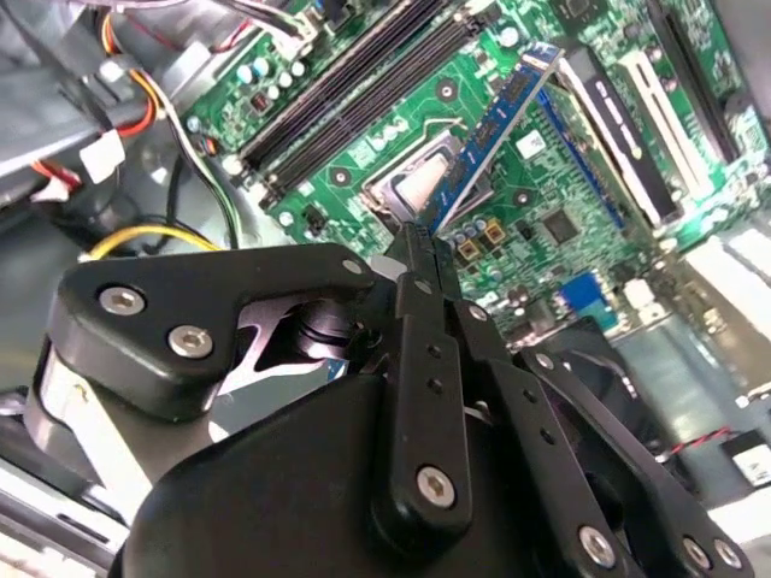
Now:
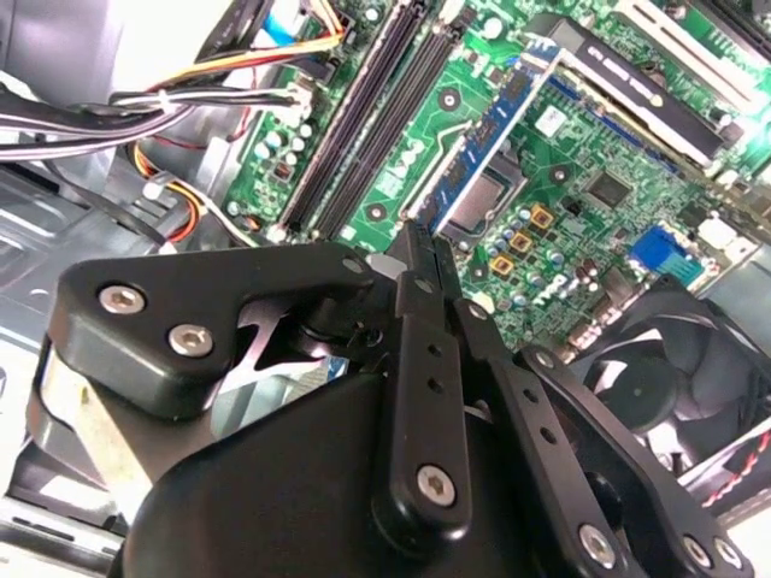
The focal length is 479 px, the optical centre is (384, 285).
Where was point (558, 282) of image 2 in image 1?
[489, 298]
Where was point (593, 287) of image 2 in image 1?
[519, 311]
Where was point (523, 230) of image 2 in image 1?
[474, 239]
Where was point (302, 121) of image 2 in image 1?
[298, 57]
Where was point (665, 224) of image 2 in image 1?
[597, 273]
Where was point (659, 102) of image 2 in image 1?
[638, 155]
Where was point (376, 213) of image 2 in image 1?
[340, 178]
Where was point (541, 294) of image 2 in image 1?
hidden
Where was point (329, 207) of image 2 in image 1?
[295, 156]
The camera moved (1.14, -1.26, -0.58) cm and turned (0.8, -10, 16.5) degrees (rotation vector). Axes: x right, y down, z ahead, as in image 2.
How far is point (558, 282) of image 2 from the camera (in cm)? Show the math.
In image 1: (489, 298)
Lens distortion: small
With the camera's turn undone = (489, 298) rotated by (-0.8, 10, -16.5) degrees = (580, 261)
Shift in x = 580 - 558 = 22 px
Pixels from centre = 580 - 384 = 196 px
Depth = (focal length * move right - pixels from centre * move ahead) / shift = (479 * 1.14 - 196 * (-0.58)) / 22 = (546.06 - (-113.68)) / 22 = 659.74 / 22 = 30.0 cm
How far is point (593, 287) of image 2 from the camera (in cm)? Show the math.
In image 1: (519, 311)
Lens distortion: small
With the camera's turn undone = (519, 311) rotated by (-0.8, 10, -16.5) degrees = (617, 265)
Shift in x = 617 - 593 = 24 px
Pixels from centre = 617 - 384 = 233 px
Depth = (focal length * move right - pixels from centre * move ahead) / shift = (479 * 1.14 - 233 * (-0.58)) / 24 = (546.06 - (-135.14)) / 24 = 681.2 / 24 = 28.4 cm
